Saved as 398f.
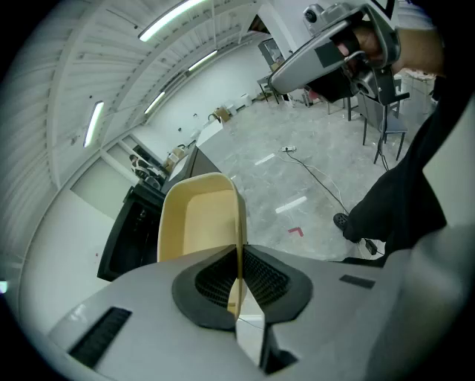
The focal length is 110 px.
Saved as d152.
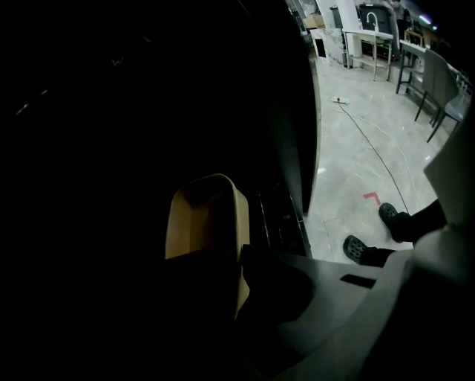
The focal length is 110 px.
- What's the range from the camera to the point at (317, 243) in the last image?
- Approximately 0.57 m
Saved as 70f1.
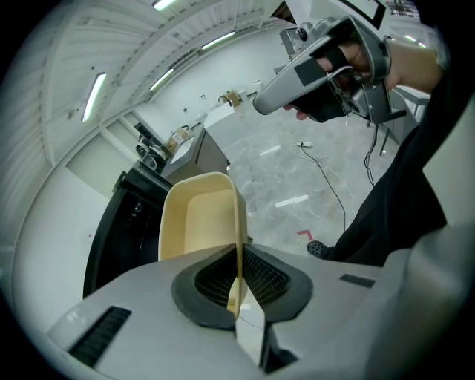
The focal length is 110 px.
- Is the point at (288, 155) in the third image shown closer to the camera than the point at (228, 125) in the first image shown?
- Yes
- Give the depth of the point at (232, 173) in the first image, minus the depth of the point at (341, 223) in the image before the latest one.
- 1.40 m
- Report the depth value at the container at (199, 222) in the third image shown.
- Approximately 0.15 m
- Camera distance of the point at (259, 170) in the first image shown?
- Approximately 1.63 m
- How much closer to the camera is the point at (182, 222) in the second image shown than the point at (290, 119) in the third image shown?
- 1.72 m
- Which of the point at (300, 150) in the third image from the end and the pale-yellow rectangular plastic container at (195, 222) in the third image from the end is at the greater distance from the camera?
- The point at (300, 150) in the third image from the end
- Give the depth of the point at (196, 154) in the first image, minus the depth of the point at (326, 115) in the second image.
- 0.60 m
